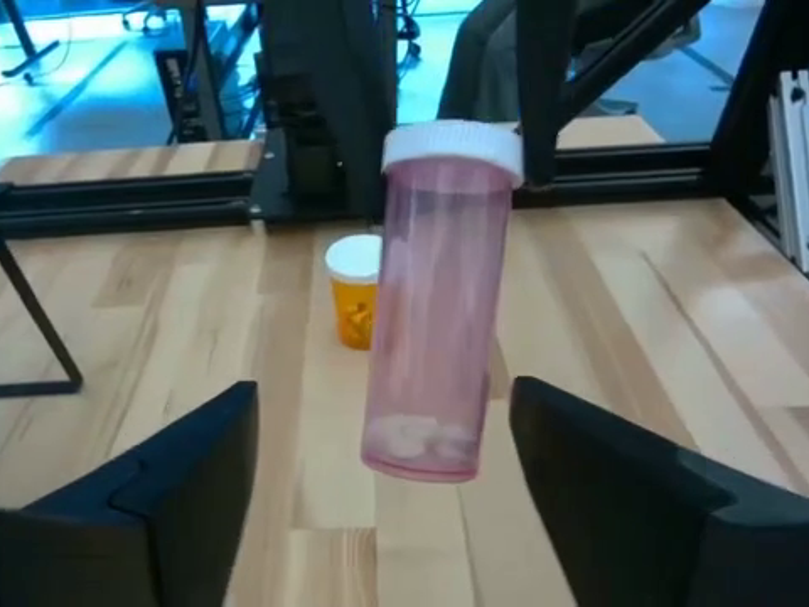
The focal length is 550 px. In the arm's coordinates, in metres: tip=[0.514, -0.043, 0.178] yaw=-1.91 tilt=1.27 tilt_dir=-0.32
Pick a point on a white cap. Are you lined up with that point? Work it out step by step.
White cap: pixel (454, 149)
Spot straight below the gripper: (384, 403)
Offset right in the image: about 0.013 m
Offset up in the image: about 0.016 m
Image right, in the arm's axes = (cos(yaw), sin(yaw)) = (cos(-1.91), sin(-1.91)) = (-0.333, -0.943)
Image up, in the arm's axes = (-sin(yaw), cos(yaw)) = (0.943, -0.333)
Move = offset right * image right + offset up * image up = 0.013 * (-0.333, -0.943) + 0.016 * (0.943, -0.333) = (0.011, -0.018) m
Goal = tip + move = (0.514, -0.043) + (0.011, -0.018) = (0.525, -0.061) m
Distance to move = sqrt(0.011^2 + (-0.018)^2) = 0.021 m
Lined up (within 0.02 m)? 0.021 >= 0.02, so no
